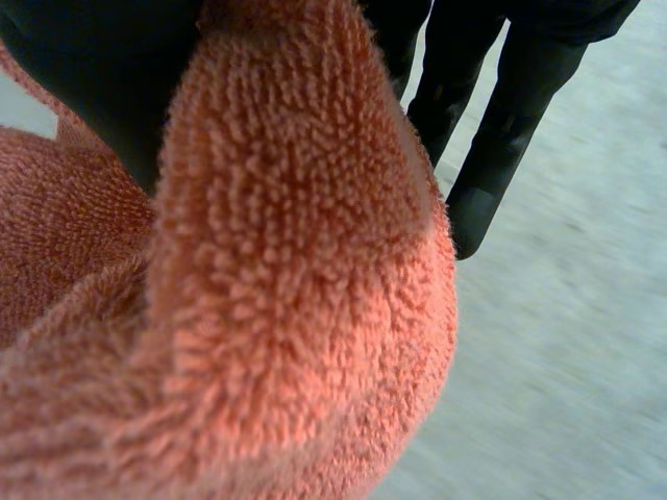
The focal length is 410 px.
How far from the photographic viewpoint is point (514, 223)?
1.790 ft

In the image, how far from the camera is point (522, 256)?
0.539 meters

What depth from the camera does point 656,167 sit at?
22.07 inches

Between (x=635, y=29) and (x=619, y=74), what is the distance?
2.95 inches

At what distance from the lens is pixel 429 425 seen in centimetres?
50.7

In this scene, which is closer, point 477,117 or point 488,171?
point 488,171

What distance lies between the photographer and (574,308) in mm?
531

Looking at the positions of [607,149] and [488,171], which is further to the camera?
[607,149]

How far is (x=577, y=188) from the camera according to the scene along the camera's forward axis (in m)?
0.554

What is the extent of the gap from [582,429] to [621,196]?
0.312m

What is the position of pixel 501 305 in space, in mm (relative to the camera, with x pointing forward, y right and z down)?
(530, 222, 76)

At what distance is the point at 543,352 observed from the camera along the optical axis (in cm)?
52.3

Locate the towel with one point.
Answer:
[282, 314]

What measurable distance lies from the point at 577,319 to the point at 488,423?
17.9cm

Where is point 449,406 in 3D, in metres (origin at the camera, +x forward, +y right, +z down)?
(0.511, 0.150, 0.200)

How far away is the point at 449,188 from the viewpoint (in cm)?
55.0

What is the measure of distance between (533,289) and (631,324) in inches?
5.33

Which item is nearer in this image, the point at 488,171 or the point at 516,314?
the point at 488,171
